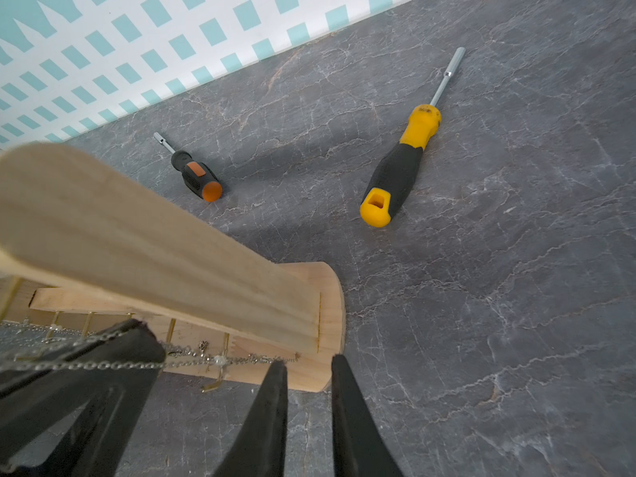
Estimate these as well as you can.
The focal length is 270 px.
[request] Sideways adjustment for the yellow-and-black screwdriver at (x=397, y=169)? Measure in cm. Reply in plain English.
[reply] Probably 7.2 centimetres to the right.
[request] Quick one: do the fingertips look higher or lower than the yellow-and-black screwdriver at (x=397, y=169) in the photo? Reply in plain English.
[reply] In the photo, the fingertips appear lower than the yellow-and-black screwdriver at (x=397, y=169).
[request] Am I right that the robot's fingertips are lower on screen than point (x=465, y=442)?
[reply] No.
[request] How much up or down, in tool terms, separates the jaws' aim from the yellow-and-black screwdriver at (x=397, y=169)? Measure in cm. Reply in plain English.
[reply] The yellow-and-black screwdriver at (x=397, y=169) is 3.3 centimetres up.
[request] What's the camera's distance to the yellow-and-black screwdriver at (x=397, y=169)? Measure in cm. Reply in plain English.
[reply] It's about 21.7 centimetres away.
